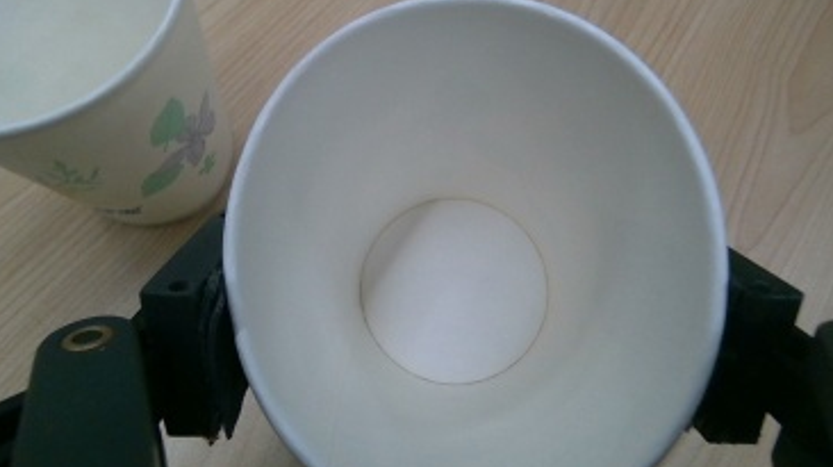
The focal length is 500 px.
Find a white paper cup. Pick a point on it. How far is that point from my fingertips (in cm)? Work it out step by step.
Where the fingertips would meet: at (433, 234), depth ≈ 11.2 cm
White paper cup: at (479, 254), depth ≈ 13.4 cm
Forward = object depth − fingertip depth = 13.4 − 11.2 = 2.2 cm
Right of the fingertips ≈ 1.4 cm
Down from the fingertips ≈ 0.6 cm
Distance = √(forward² + right² + down²) = √(2.2² + 1.4² + 0.6²) = 2.7 cm
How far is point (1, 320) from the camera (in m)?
0.151
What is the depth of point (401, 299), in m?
0.133
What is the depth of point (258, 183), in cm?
7.8
